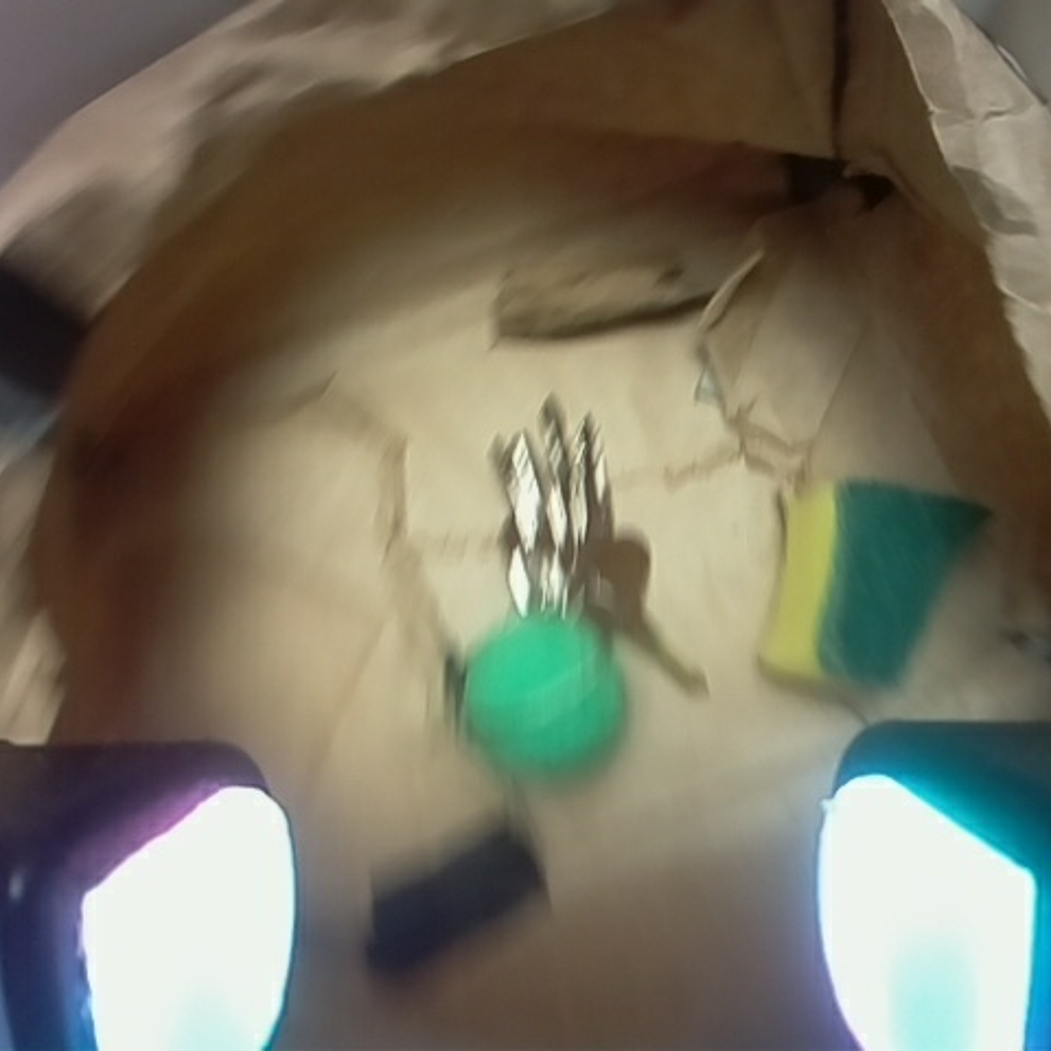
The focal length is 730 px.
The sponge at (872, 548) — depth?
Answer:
~175 millimeters
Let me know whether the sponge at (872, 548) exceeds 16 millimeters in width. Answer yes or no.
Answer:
yes
